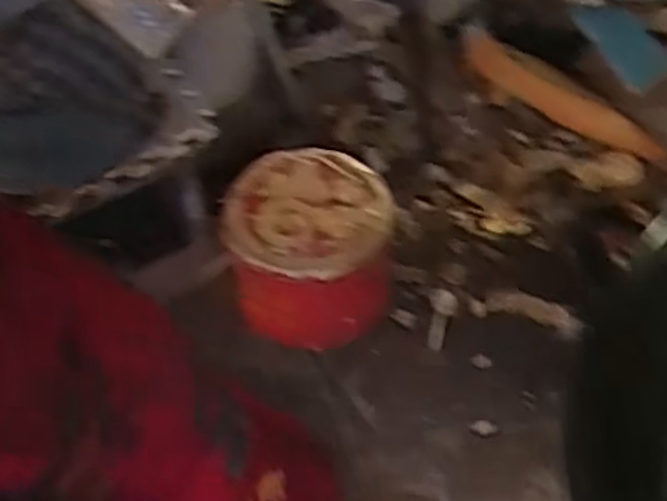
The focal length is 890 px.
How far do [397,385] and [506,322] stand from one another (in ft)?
0.805

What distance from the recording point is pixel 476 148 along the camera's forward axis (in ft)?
6.651

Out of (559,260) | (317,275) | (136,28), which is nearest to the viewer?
(136,28)

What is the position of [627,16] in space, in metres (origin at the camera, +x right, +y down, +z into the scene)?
(0.621, -0.494, 1.896)

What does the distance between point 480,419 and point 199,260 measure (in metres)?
0.729

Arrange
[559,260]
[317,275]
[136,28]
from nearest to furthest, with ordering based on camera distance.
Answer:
1. [136,28]
2. [317,275]
3. [559,260]

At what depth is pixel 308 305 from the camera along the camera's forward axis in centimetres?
163.4

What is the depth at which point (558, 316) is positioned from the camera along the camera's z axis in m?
1.721

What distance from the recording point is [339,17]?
2076 millimetres

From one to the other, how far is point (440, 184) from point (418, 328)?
14.37 inches

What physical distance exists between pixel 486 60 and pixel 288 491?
5.374 feet

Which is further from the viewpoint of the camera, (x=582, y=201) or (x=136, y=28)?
(x=582, y=201)

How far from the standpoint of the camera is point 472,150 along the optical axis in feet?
6.616

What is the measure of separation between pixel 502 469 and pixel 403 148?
782 mm

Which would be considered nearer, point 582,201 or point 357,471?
point 357,471

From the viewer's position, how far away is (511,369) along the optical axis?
1.643 metres

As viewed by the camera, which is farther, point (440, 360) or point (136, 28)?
point (440, 360)

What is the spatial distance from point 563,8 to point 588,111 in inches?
8.81

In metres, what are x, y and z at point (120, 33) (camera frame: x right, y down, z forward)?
(-0.318, -0.324, 1.319)

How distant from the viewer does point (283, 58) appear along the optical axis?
2.181m

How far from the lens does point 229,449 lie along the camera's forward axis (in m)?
0.473

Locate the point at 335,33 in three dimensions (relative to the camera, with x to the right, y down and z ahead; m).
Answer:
(0.005, -0.510, 2.092)

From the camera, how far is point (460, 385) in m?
1.646
